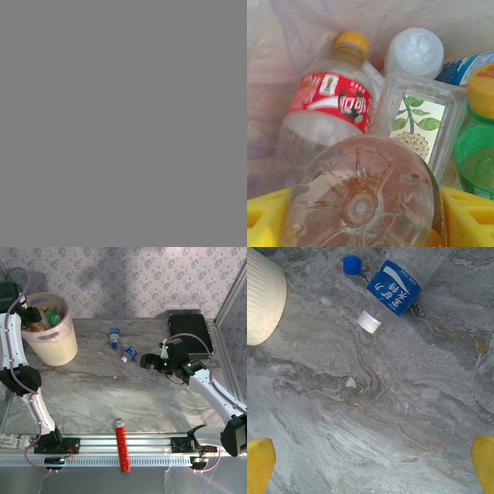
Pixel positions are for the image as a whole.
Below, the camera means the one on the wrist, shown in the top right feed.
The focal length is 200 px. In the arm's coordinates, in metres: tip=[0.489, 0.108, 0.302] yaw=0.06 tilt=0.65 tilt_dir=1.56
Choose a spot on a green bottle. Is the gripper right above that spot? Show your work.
Green bottle: at (491, 154)
Going straight down, the gripper lands at: (366, 199)
Offset right in the picture ≈ 0.071 m
Offset up in the picture ≈ 0.021 m
Picture right, in the arm's axes = (cos(yaw), sin(yaw)) = (cos(0.06), sin(0.06)) = (0.998, 0.060)
Picture up, in the arm's axes = (-sin(yaw), cos(yaw)) = (-0.060, 0.998)
Move = offset right · picture right + offset up · picture up = 0.071 · (0.998, 0.060) + 0.021 · (-0.060, 0.998) = (0.070, 0.025) m
Goal = tip + move = (0.489, 0.108) + (0.070, 0.025) = (0.559, 0.133) m
Distance to move = √(0.070² + 0.025²) = 0.074 m
Lined up (within 0.02 m)? 0.074 ≥ 0.02, so no
